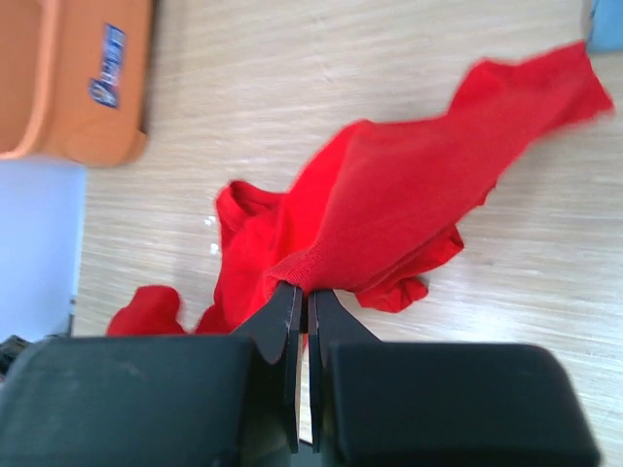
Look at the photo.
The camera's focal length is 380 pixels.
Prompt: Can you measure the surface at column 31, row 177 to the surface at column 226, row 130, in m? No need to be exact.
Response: 0.43 m

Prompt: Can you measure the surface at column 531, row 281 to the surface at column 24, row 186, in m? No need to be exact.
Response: 0.83 m

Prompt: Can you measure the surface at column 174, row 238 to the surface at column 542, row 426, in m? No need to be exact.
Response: 0.62 m

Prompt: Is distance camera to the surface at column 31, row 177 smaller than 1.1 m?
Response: Yes

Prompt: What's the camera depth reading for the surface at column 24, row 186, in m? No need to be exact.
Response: 0.70 m

